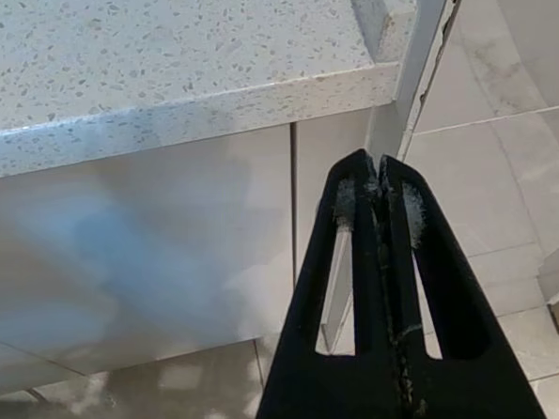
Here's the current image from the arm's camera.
[request] Camera-to-point (163,124) range? (Unit: centimetres) Just the number.
[reply] 31.7
[request] For point (253,122) and point (527,282), whose distance to the camera is larger?
[reply] point (527,282)
[request] I wonder if point (64,100) is further away from the camera than point (104,179).
[reply] No.
[request] distance point (104,179) and point (253,122)
(Unit: centimetres) Just the number.
[reply] 12.5
[request] Estimate depth: point (98,100). (Unit: centimetres) Just the number.
[reply] 30.5
[request] Is the gap between the camera and point (386,139) smaller than 60 cm?
[reply] Yes.
[request] What is the direct line distance between point (527,282) and point (163,124)? (Unit: centimetres) Just the number.
[reply] 72.0
[request] distance from point (64,100) to point (98,100)? (Unit: centimetres) Just the number.
[reply] 1.7
